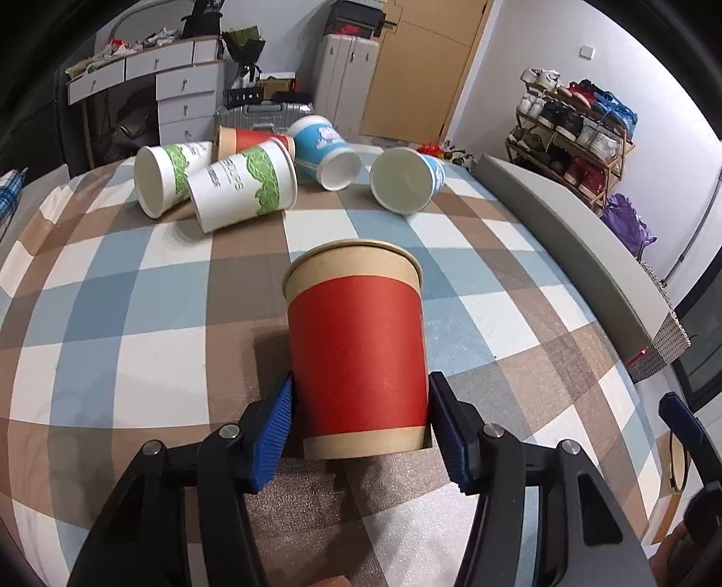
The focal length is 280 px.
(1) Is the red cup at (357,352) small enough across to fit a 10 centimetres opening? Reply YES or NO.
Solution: YES.
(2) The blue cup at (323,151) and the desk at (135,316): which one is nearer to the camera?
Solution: The desk.
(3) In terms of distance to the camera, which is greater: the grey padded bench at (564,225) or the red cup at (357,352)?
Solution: The grey padded bench.
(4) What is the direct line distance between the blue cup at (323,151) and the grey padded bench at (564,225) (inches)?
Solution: About 13.8 inches.
